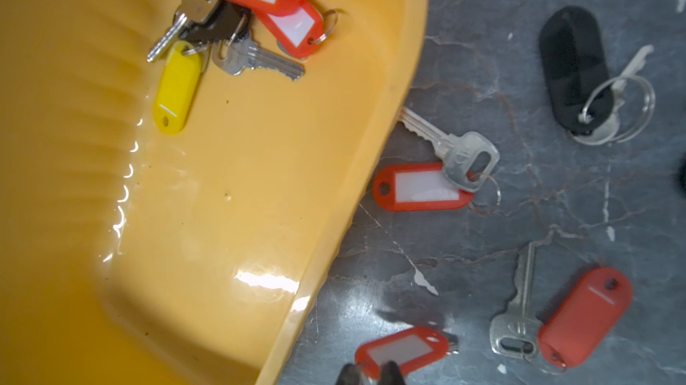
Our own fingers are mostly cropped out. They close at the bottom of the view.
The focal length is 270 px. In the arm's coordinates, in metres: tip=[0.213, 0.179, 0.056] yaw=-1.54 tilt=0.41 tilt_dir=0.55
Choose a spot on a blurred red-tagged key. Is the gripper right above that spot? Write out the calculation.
Blurred red-tagged key: pixel (403, 347)
Spot straight below the gripper: (392, 305)
Gap right in the picture ~ 0.009 m
Gap up in the picture ~ -0.007 m
Picture right, in the arm's axes = (cos(yaw), sin(yaw)) = (cos(-1.54), sin(-1.54)) = (0.031, -1.000)
Picture up, in the arm's axes = (-sin(yaw), cos(yaw)) = (1.000, 0.031)
Move = gap right * picture right + gap up * picture up = 0.009 * (0.031, -1.000) + (-0.007) * (1.000, 0.031) = (-0.007, -0.009) m
New position = tip + move = (0.213, 0.179) + (-0.007, -0.009) = (0.206, 0.170) m
Length of the move = sqrt((-0.007)**2 + (-0.009)**2) = 0.011 m
Lined up (within 0.02 m)? 0.011 < 0.02, so yes
